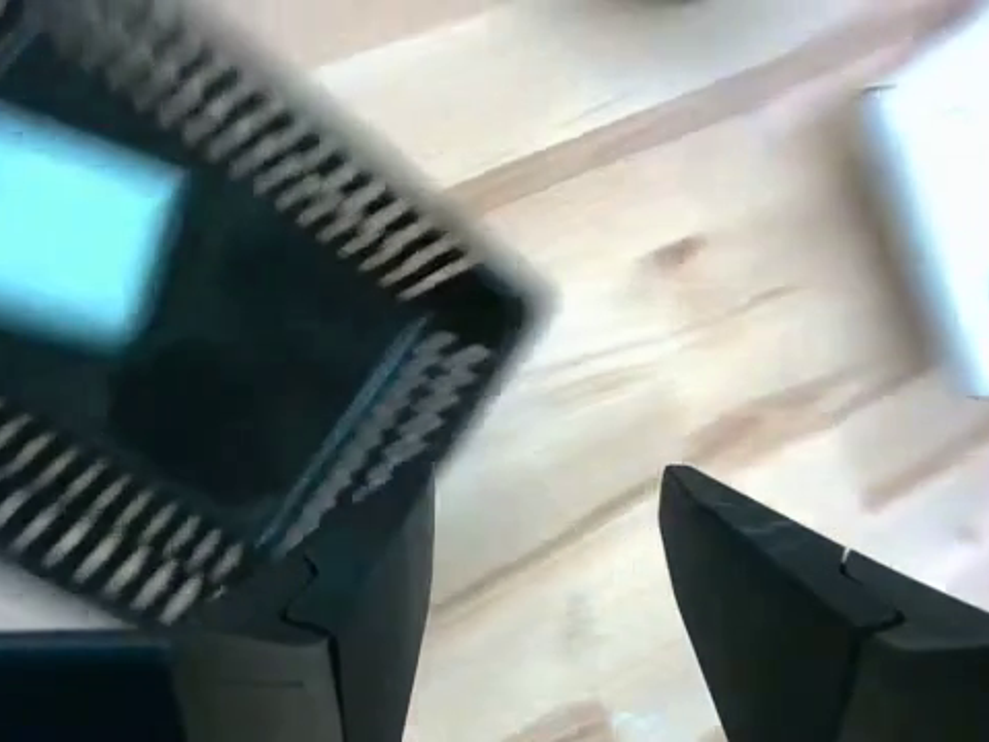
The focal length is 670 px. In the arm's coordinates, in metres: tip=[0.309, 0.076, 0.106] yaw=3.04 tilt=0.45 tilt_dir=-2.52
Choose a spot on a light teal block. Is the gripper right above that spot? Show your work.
Light teal block: at (42, 217)
Where the gripper would land: (405, 418)
Gap right in the picture ≈ -0.096 m
Gap up in the picture ≈ 0.056 m
Picture right, in the arm's axes = (cos(yaw), sin(yaw)) = (cos(3.04), sin(3.04)) = (-0.995, 0.101)
Picture up, in the arm's axes = (-sin(yaw), cos(yaw)) = (-0.101, -0.995)
Move = gap right × picture right + gap up × picture up = -0.096 × (-0.995, 0.101) + 0.056 × (-0.101, -0.995) = (0.090, -0.065) m
New position = tip + move = (0.309, 0.076) + (0.090, -0.065) = (0.399, 0.011) m
Length of the move = √(0.090² + (-0.065)²) = 0.111 m
Lined up (within 0.02 m)? 0.111 ≥ 0.02, so no
